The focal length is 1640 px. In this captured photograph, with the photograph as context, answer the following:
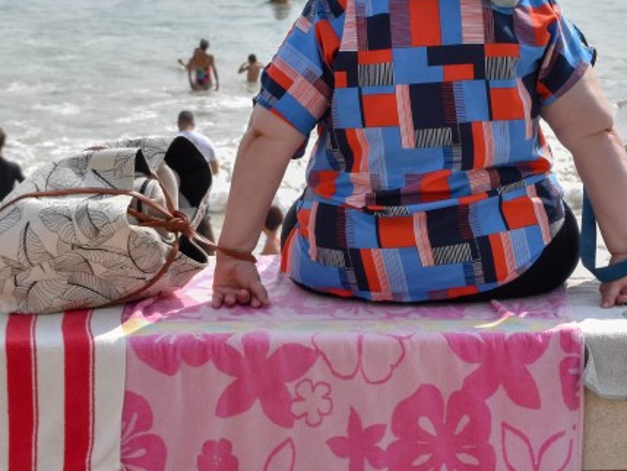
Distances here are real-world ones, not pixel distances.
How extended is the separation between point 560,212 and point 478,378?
463 millimetres

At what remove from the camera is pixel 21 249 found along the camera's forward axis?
3.22 m

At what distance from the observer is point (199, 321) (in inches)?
130

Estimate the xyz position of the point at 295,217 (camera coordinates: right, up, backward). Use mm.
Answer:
(-37, 40, -3534)

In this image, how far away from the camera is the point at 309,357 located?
313cm

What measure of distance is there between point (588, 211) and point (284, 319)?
2.22 ft

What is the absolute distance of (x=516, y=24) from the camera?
320 cm

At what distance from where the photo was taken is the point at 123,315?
131 inches

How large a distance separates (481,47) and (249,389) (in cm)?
80

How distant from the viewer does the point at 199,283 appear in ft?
11.9

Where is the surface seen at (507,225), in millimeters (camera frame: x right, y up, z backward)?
(393, 19, -3313)

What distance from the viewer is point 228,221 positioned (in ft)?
11.0

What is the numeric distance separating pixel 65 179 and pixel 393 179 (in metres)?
0.68

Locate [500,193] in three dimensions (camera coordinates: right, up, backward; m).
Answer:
(0.38, 0.08, -3.31)

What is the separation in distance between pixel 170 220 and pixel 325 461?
0.58 m

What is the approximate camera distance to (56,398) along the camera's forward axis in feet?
10.3

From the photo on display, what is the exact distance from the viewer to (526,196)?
10.9ft

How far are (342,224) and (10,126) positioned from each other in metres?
16.8
